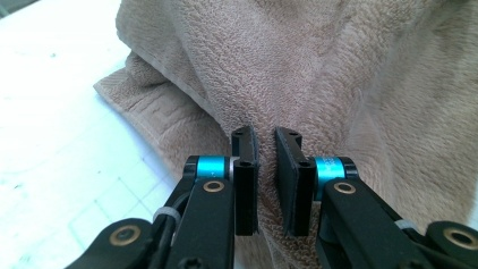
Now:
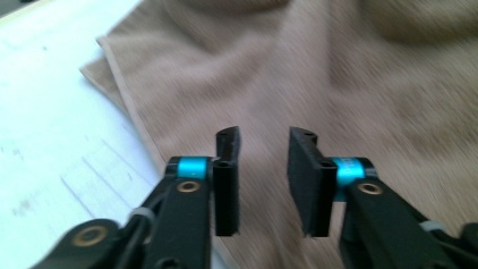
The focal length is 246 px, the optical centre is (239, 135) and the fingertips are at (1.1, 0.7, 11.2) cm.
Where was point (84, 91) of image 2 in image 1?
[98, 108]
